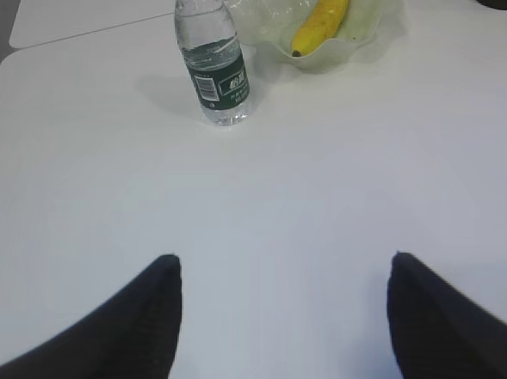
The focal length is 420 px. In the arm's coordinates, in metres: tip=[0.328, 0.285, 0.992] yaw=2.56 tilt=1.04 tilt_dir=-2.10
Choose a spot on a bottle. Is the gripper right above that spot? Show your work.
Bottle: at (209, 46)
Where the gripper would land: below the image
Offset right in the image ≈ -0.079 m
Offset up in the image ≈ 0.291 m
Image right, in the arm's axes = (cos(yaw), sin(yaw)) = (cos(2.56), sin(2.56)) = (-0.836, 0.549)
Image up, in the arm's axes = (-sin(yaw), cos(yaw)) = (-0.549, -0.836)
Move = offset right × image right + offset up × image up = -0.079 × (-0.836, 0.549) + 0.291 × (-0.549, -0.836) = (-0.094, -0.287) m
New position = tip + move = (0.328, 0.285) + (-0.094, -0.287) = (0.234, -0.002) m
Distance to move = √((-0.094)² + (-0.287)²) = 0.302 m
Lined up (within 0.02 m)? 0.302 ≥ 0.02, so no
